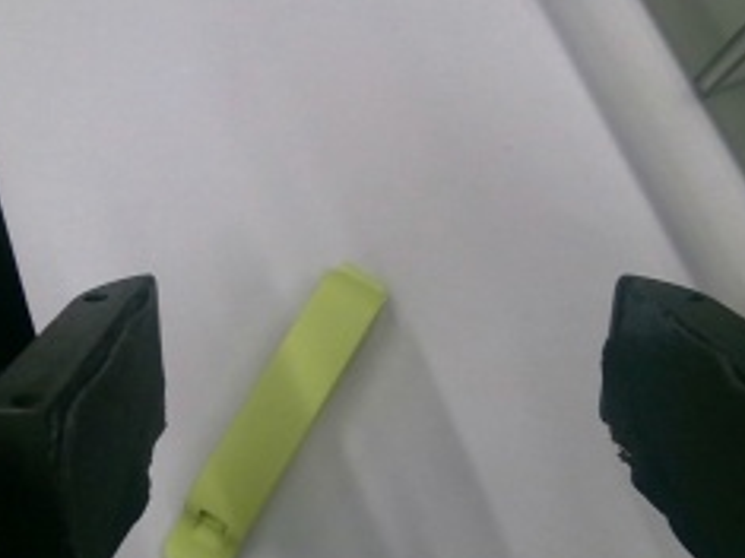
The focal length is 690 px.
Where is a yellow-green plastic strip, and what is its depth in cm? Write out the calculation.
Position in the image: (277, 423)
Edge pixels: (241, 406), (301, 441)
Apparent size = sqrt((301 - 241)**2 + (441 - 406)**2) = 69 px
Physical size ~ 1.3 cm
Depth = focal length * physical size / apparent size = 690 * 1.3 / 69 = 13.0 cm
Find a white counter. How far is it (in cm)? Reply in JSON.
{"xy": [286, 87], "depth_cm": 15.9}
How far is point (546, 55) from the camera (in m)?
0.159
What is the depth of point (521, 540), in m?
0.133
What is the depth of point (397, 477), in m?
0.136
